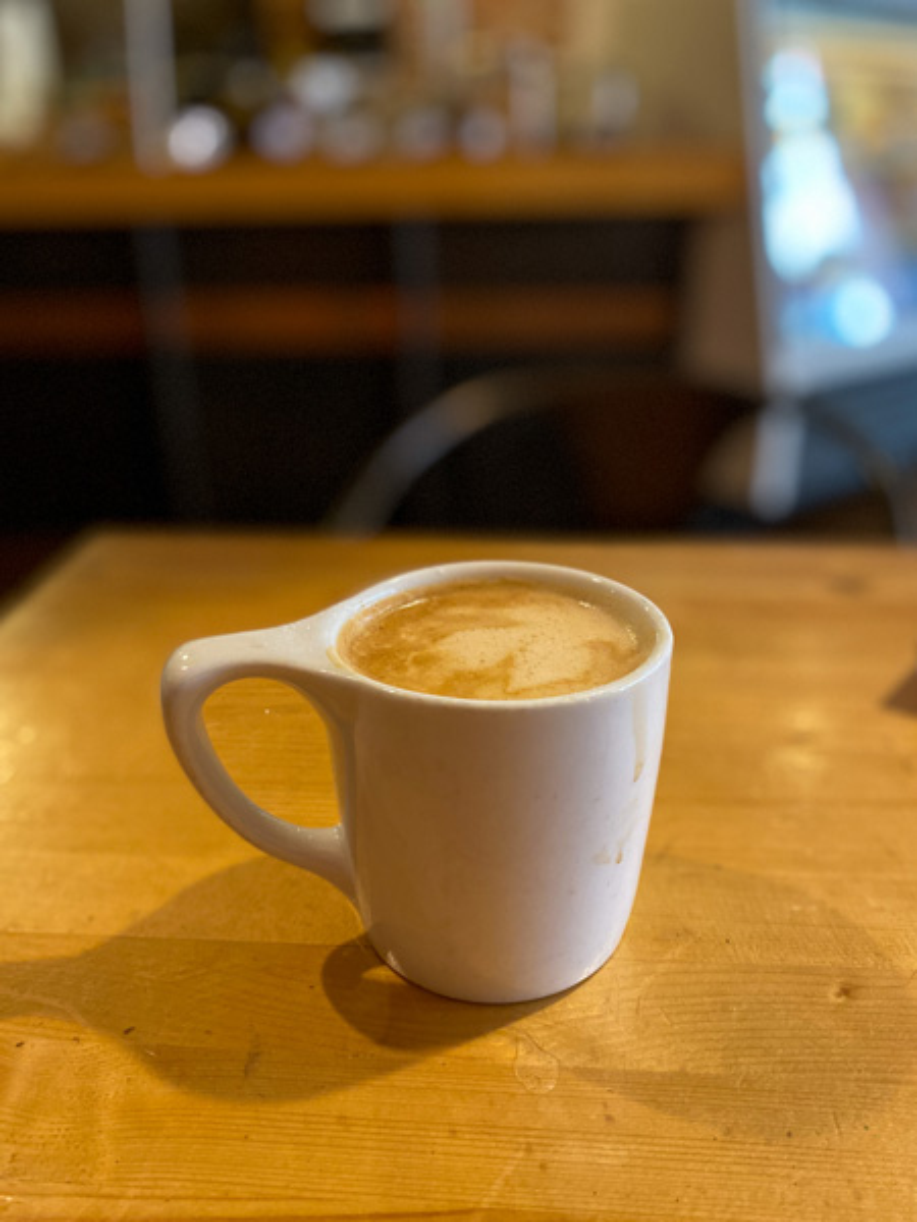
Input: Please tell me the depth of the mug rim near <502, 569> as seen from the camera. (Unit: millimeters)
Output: It's roughly 439 millimeters from the lens.
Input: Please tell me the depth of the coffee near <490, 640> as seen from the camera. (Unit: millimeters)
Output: It's roughly 408 millimeters from the lens.
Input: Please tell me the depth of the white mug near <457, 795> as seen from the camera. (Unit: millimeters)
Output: It's roughly 371 millimeters from the lens.
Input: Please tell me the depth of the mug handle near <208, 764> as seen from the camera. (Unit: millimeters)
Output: It's roughly 388 millimeters from the lens.
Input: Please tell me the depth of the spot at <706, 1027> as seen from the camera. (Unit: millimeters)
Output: It's roughly 392 millimeters from the lens.
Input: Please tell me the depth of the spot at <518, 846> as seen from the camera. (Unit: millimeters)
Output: It's roughly 375 millimeters from the lens.
